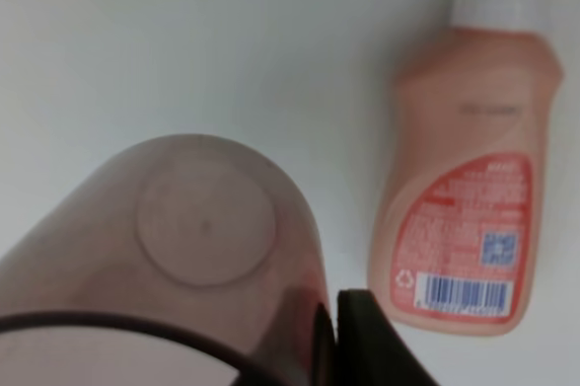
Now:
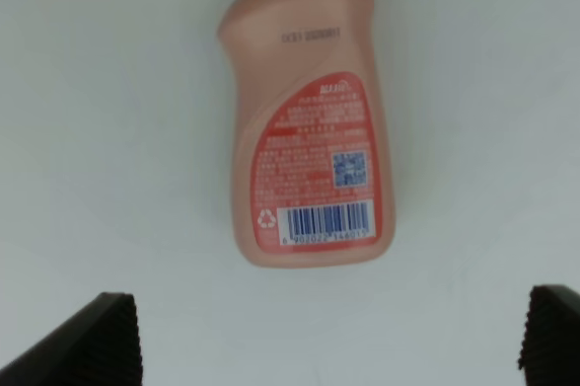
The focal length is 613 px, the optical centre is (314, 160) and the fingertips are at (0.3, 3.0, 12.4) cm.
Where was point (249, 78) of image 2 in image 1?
[417, 138]
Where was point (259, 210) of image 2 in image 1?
[399, 269]
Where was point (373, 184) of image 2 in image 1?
[518, 267]
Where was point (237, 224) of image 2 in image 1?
[372, 274]
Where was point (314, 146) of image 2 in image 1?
[468, 220]
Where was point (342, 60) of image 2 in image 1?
[516, 140]
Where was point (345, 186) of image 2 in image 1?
[490, 265]
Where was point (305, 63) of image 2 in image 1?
[479, 137]
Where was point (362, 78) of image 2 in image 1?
[532, 160]
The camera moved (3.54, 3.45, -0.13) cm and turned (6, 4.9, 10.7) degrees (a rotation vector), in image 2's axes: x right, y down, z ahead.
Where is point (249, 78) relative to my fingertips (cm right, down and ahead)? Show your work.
In image 1: (417, 138)
Lens distortion: small
Without the rotation = (417, 138) rotated by (-6, -4.9, -10.7) degrees = (364, 188)
Parallax in x = 364 - 249 = 115 px
Pixels from centre = 364 - 314 = 50 px
Depth = (focal length · move right - pixels from centre · move ahead) / parallax = (613 · 3.54 - 50 · (-0.13)) / 115 = (2170.02 - (-6.5)) / 115 = 2176.52 / 115 = 18.9 cm
Right of the camera = (x - centre x) · depth / focal length = (249 - 314) · 18.9 / 613 = -2.0 cm
Down from the camera = (y - centre y) · depth / focal length = (78 - 160) · 18.9 / 613 = -2.5 cm
Offset = (right, down, depth) - fingertips = (-2.0, -2.5, 18.9) - (0.3, 3.0, 12.4) = (-2.3, -5.5, 6.5) cm
Is that point where the fingertips would close? no
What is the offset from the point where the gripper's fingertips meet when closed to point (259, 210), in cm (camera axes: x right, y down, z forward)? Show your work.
In image 1: (399, 269)
Lens distortion: small
Without the rotation = (399, 269) rotated by (-6, -4.9, -10.7) degrees = (373, 322)
Parallax in x = 373 - 259 = 114 px
Pixels from centre = 373 - 314 = 59 px
Depth = (focal length · move right - pixels from centre · move ahead) / parallax = (613 · 3.54 - 59 · (-0.13)) / 114 = (2170.02 - (-7.67)) / 114 = 2177.69 / 114 = 19.1 cm
Right of the camera = (x - centre x) · depth / focal length = (259 - 314) · 19.1 / 613 = -1.7 cm
Down from the camera = (y - centre y) · depth / focal length = (210 - 160) · 19.1 / 613 = 1.6 cm
Offset = (right, down, depth) - fingertips = (-1.7, 1.6, 19.1) - (0.3, 3.0, 12.4) = (-2.0, -1.4, 6.7) cm
Is that point where the fingertips would close? no
